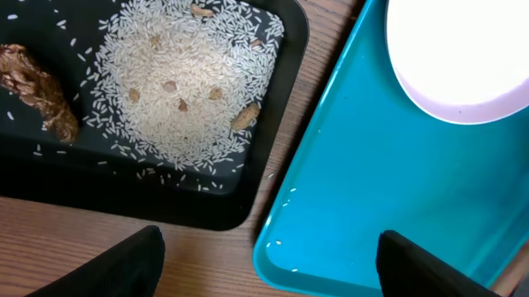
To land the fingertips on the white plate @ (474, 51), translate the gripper 17.9 cm to the right, 3.2 cm up and 18.8 cm forward.
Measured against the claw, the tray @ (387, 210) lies right.
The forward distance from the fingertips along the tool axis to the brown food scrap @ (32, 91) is 11.5 cm.
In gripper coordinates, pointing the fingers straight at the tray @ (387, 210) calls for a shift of 12.2 cm to the right and 12.9 cm down.
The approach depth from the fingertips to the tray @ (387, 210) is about 16.8 cm.
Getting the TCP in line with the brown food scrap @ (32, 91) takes 16.0 cm to the left and 1.7 cm up.
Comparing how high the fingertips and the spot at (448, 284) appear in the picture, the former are higher.
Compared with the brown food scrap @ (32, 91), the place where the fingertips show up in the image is lower.
